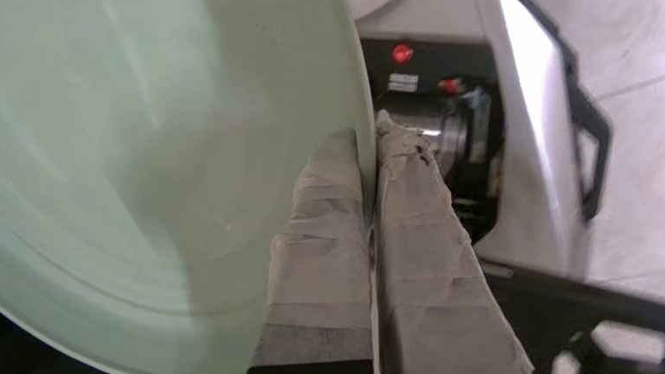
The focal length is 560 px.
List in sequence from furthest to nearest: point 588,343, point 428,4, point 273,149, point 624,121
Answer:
point 624,121
point 428,4
point 588,343
point 273,149

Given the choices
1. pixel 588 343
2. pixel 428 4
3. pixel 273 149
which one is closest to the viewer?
pixel 273 149

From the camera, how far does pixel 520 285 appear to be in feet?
1.03

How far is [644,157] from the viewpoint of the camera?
938mm

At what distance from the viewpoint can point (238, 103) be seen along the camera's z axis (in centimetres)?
18.5

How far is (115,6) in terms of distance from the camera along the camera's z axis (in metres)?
0.18

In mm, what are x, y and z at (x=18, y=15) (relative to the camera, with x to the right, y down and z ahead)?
(-108, -59, 189)

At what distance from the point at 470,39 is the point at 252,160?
64.4 centimetres

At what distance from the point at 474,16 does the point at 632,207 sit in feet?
1.58

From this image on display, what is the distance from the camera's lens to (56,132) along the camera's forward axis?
0.21m

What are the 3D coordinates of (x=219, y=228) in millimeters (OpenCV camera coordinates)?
(-42, 15, 208)

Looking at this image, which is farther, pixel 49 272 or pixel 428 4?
pixel 428 4

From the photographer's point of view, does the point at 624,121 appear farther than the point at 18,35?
Yes

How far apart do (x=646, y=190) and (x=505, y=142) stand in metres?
0.34

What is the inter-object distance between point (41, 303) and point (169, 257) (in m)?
0.05

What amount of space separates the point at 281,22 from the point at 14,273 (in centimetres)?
15.1

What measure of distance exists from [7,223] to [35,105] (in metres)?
0.05

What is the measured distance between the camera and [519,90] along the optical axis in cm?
76.1

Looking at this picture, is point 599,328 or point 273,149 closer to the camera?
point 273,149

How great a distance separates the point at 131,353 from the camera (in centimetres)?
21.0

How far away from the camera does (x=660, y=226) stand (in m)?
0.96

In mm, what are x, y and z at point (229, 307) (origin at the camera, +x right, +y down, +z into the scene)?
(-38, 44, 207)

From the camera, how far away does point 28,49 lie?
7.70 inches
